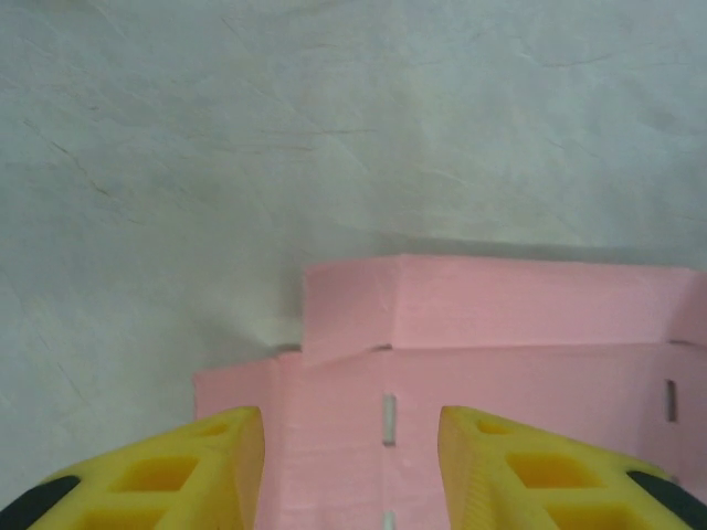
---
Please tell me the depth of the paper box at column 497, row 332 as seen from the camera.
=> 18.8 cm
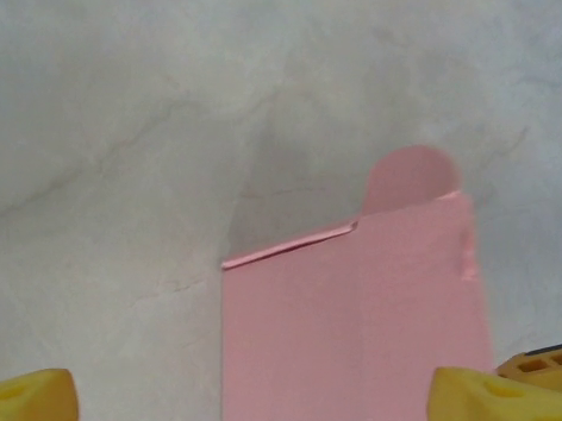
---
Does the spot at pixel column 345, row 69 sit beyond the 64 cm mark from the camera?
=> no
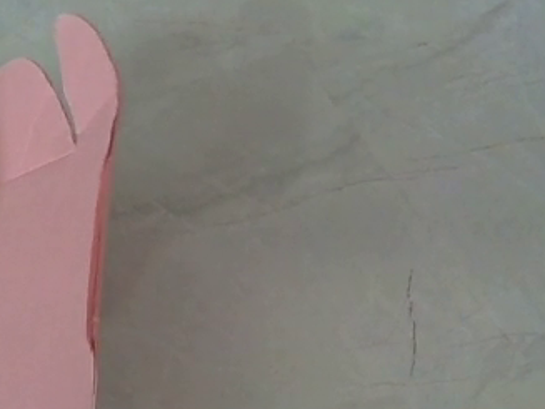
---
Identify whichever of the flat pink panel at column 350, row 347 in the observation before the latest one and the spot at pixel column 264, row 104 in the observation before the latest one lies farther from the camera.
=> the spot at pixel column 264, row 104 in the observation before the latest one
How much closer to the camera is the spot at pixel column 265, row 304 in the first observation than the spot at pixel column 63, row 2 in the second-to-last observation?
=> 7.6 cm
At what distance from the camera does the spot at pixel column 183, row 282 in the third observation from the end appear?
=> 15.5 cm
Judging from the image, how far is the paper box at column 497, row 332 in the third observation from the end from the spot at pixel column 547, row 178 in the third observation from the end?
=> 7.7 cm
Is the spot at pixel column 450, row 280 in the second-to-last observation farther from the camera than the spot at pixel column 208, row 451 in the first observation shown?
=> yes
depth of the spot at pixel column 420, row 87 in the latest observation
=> 31.2 cm
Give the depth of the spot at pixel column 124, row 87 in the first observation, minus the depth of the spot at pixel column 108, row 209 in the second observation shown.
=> -6.9 cm
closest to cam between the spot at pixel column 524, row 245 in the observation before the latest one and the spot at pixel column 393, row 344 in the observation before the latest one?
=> the spot at pixel column 393, row 344 in the observation before the latest one
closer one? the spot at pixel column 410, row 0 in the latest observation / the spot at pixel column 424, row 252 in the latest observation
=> the spot at pixel column 424, row 252 in the latest observation
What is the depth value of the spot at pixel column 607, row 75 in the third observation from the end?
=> 21.6 cm
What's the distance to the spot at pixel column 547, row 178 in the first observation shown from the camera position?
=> 20.1 cm
